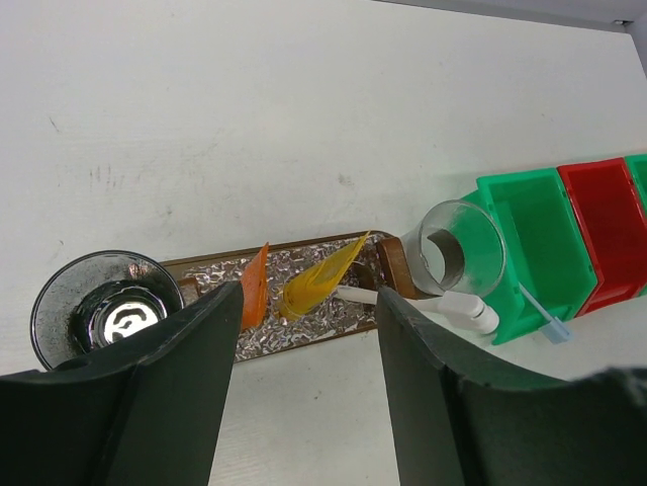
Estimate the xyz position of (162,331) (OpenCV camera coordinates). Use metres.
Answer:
(-0.039, 0.020, 0.096)

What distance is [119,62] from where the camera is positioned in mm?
407

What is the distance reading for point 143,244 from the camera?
37.5cm

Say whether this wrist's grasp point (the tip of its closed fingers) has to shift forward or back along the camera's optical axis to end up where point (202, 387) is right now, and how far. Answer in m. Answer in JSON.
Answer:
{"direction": "back", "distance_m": 0.043}

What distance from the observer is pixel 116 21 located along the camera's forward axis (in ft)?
1.36

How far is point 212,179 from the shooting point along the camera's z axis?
0.41 metres

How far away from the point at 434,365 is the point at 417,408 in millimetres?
15

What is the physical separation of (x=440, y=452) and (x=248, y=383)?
33.5 centimetres

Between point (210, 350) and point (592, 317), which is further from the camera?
point (592, 317)

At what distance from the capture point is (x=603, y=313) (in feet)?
1.76

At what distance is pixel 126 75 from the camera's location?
0.41 metres

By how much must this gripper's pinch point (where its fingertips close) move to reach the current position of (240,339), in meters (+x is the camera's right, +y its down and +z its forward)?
(-0.055, 0.050, 0.143)

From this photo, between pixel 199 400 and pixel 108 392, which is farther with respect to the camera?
pixel 199 400

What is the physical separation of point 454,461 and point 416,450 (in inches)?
0.91

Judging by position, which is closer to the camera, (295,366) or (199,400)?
(199,400)

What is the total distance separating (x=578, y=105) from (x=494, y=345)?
43.5 cm

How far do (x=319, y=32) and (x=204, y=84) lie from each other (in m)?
0.17

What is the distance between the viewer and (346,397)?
1.322ft

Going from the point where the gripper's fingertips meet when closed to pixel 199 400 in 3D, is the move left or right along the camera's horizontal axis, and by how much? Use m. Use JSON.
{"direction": "left", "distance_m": 0.027}

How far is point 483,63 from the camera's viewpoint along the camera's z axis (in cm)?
57.5

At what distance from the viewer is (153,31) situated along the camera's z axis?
1.398 feet

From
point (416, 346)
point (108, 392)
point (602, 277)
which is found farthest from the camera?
point (602, 277)

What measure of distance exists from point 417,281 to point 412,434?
25.6 cm

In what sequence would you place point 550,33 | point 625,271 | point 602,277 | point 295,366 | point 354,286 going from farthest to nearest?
point 550,33 → point 625,271 → point 602,277 → point 295,366 → point 354,286

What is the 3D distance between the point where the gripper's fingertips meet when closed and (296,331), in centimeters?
16.6

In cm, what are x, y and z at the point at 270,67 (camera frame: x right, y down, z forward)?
(-5.9, -21.0, 46.2)

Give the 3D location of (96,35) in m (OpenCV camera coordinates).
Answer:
(-0.232, -0.218, 0.405)
